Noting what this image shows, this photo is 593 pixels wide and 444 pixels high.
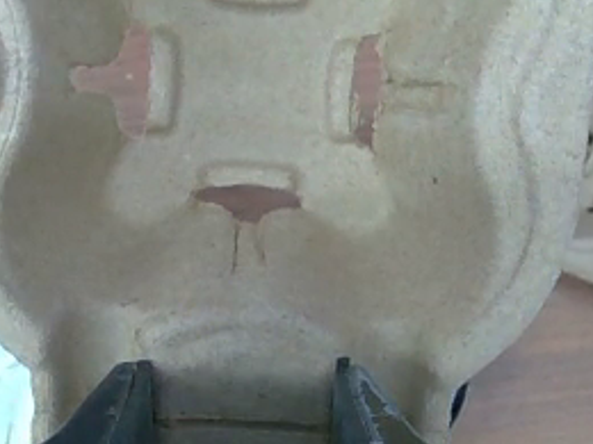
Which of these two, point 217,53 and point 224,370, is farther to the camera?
point 217,53

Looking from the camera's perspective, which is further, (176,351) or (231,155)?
(231,155)

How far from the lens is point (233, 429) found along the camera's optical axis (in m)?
0.148

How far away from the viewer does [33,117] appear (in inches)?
5.55

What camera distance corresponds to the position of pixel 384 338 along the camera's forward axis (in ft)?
0.493

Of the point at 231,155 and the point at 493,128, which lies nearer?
the point at 493,128

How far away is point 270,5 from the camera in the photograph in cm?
17.2

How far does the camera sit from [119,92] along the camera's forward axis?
0.169 m

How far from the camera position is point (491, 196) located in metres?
0.144

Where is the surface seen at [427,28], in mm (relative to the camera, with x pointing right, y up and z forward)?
(23, 34, 160)

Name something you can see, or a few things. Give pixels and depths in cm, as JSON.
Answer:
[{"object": "cardboard cup carrier", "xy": [256, 89], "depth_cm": 17.5}]

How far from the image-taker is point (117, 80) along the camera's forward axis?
17.0 cm

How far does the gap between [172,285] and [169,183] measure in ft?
0.081

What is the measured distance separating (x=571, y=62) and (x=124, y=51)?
0.265ft

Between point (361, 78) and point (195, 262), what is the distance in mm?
50

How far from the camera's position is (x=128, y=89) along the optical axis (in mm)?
170

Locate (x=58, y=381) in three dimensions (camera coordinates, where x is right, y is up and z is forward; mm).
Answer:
(-39, -26, 143)

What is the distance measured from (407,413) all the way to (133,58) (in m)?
0.083
